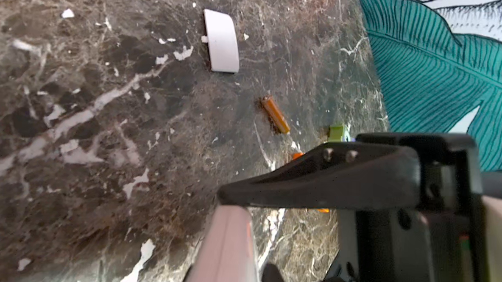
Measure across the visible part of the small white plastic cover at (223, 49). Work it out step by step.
Physical size ≈ 4.8 cm
Endpoints: (218, 12), (226, 72)
Size in the image = sqrt((226 - 218)^2 + (72 - 12)^2) = 61 px
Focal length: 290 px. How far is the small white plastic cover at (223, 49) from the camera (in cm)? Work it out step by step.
Distance from the camera = focal length * physical size / size in the image = 290 * 4.8 / 61 = 22.8 cm
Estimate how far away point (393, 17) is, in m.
0.646
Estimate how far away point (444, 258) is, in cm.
10.8
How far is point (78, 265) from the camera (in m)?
0.138
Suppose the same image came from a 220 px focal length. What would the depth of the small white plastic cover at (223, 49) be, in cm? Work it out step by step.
Distance from the camera = focal length * physical size / size in the image = 220 * 4.8 / 61 = 17.3 cm
